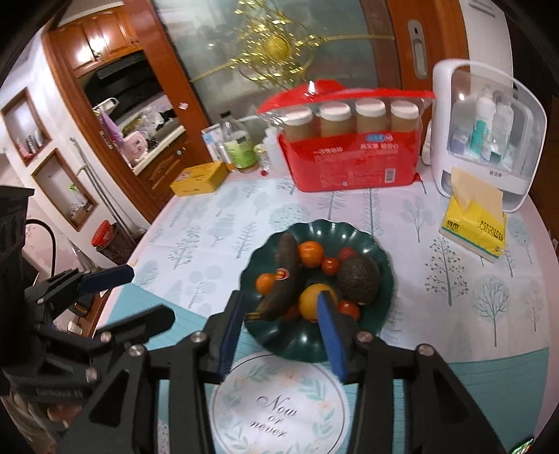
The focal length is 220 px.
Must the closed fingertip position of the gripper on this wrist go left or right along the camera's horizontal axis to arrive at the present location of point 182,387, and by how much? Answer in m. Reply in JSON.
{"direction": "left", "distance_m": 0.033}

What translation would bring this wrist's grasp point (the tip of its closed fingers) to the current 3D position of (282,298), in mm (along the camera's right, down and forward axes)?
(1, 41, 150)

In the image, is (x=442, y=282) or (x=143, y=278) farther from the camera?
(x=143, y=278)

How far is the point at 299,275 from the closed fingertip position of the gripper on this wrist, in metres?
0.18

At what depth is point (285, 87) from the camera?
0.47 metres

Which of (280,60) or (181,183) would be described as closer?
(280,60)

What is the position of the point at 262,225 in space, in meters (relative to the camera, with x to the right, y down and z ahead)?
(-0.038, -0.031, 0.454)

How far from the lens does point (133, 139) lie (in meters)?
1.10

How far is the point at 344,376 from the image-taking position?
0.07m

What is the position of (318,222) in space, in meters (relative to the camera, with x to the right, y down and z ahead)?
(0.067, -0.032, 0.379)

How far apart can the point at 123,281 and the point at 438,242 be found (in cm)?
45.7

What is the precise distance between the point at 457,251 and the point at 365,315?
0.21m

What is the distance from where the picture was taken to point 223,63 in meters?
0.44

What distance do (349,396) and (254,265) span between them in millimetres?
260

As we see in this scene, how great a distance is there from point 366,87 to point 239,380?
694 millimetres

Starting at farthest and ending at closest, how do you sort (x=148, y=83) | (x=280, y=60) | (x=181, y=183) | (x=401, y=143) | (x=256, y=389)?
(x=148, y=83) → (x=181, y=183) → (x=280, y=60) → (x=401, y=143) → (x=256, y=389)

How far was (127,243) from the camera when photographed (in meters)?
1.23

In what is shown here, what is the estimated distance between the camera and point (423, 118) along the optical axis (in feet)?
1.25

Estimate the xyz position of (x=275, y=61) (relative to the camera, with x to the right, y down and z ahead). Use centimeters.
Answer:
(-1.3, -46.2, 41.0)

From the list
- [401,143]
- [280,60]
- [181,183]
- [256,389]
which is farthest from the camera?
[181,183]

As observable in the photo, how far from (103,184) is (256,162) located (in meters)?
1.29

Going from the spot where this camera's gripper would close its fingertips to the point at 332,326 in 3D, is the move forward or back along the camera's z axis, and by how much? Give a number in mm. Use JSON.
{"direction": "back", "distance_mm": 38}

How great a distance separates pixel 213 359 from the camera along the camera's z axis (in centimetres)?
6.9

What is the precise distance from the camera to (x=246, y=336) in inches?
12.23

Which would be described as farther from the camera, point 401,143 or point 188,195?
point 188,195

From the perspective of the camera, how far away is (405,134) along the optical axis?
30.2 centimetres

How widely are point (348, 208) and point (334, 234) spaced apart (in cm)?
8.9
